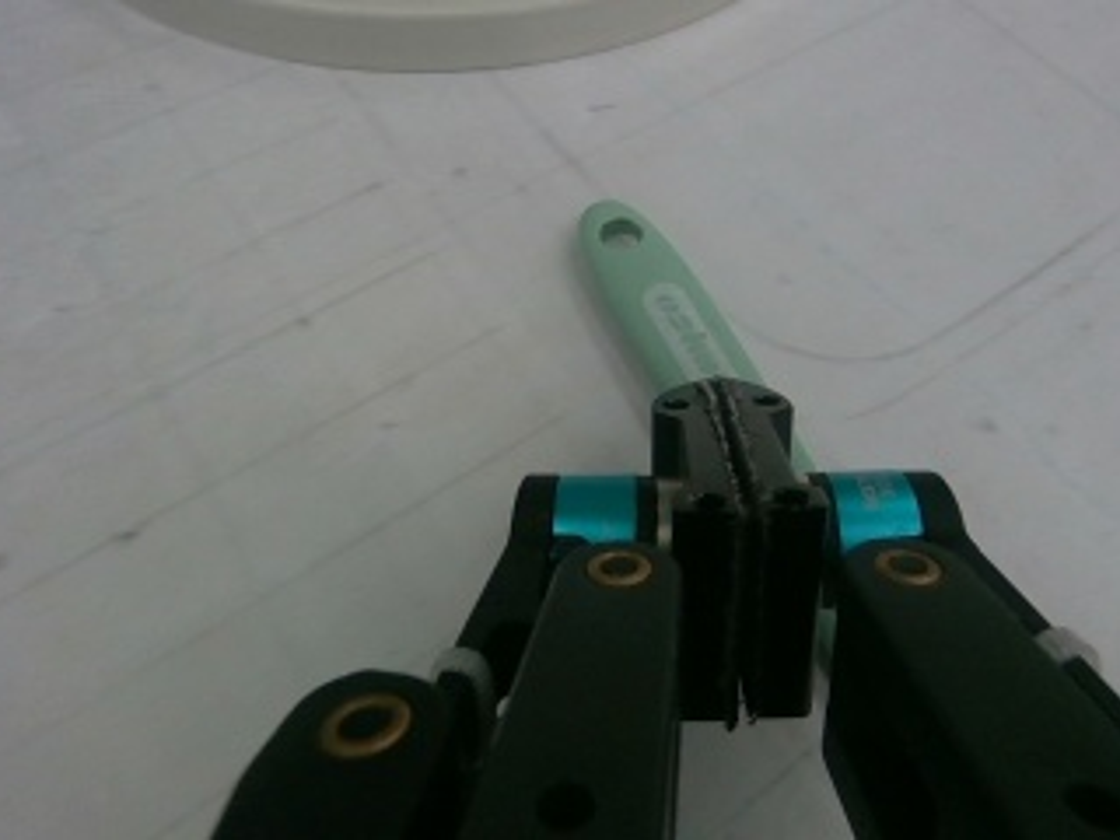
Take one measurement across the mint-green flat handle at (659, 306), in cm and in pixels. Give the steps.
True size ≈ 1.6 cm
Edges: (620, 335), (697, 280)
Size in pixels = √((697 − 620)² + (335 − 280)²) = 95 px
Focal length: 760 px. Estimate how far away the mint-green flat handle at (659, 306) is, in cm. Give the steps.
Depth = focal length × true size / size in pixels = 760 × 1.6 / 95 = 12.8 cm
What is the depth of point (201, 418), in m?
0.113
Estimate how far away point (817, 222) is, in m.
0.135
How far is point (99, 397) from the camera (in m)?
0.113
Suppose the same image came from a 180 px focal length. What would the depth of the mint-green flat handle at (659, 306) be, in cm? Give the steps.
Depth = focal length × true size / size in pixels = 180 × 1.6 / 95 = 3.0 cm
